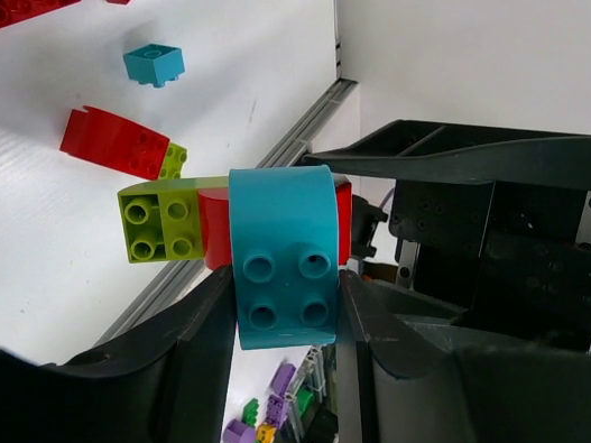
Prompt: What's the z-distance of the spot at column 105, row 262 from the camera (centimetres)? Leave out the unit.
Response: 38.2

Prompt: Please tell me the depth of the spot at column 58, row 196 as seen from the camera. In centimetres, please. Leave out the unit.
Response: 32.3

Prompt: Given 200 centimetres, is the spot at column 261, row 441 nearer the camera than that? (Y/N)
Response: Y

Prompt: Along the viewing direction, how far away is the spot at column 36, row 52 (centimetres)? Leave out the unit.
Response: 28.0

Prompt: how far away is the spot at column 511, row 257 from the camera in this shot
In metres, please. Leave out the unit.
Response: 0.196

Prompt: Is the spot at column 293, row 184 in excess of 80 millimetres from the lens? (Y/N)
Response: Y

